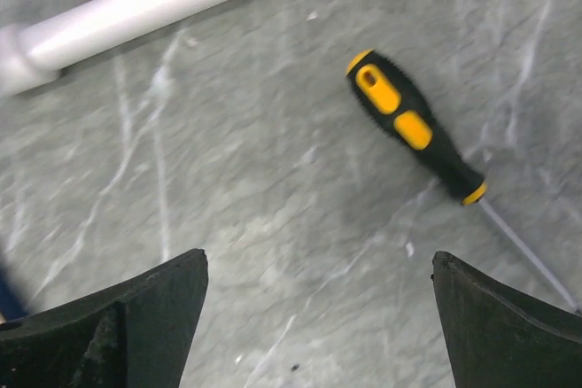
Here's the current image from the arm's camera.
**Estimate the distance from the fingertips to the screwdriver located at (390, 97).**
Something like 0.102 m.

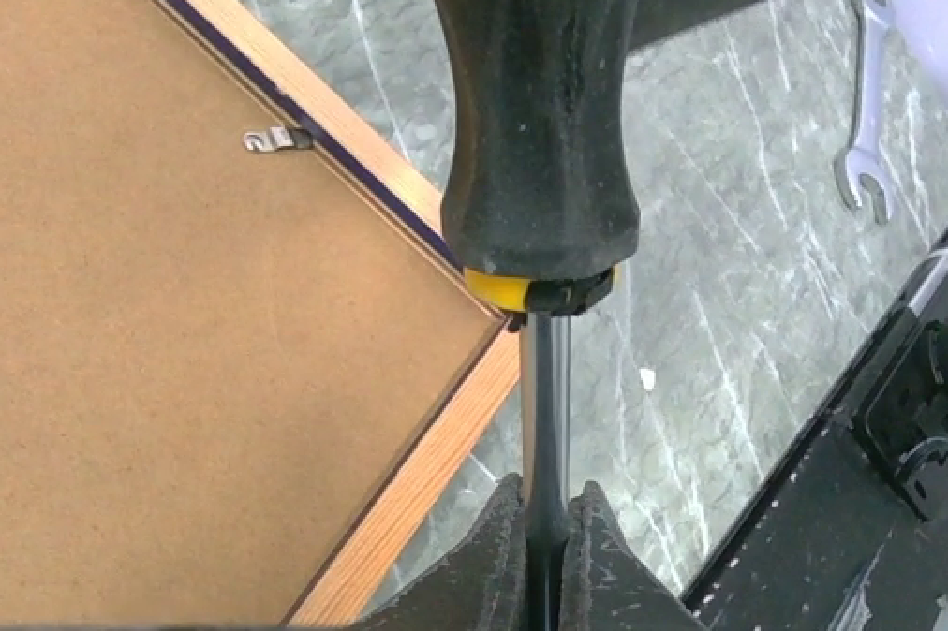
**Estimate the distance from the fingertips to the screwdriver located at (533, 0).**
Something like 0.095 m.

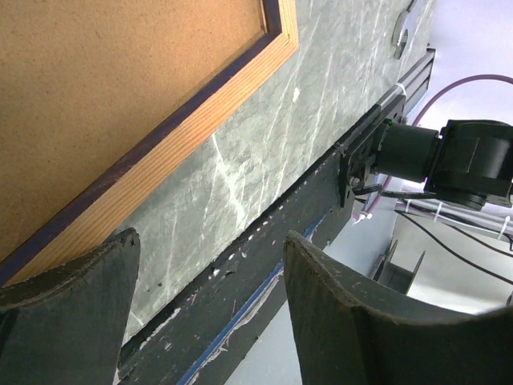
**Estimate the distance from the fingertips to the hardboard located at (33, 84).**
Something like 0.086 m.

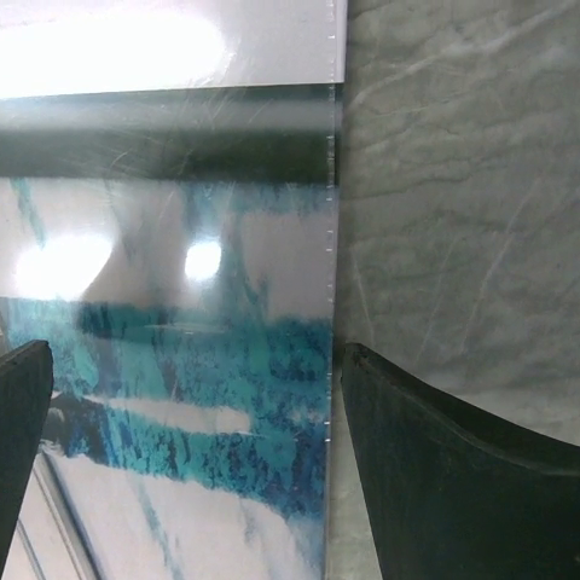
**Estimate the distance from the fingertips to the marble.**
Something like 0.090 m.

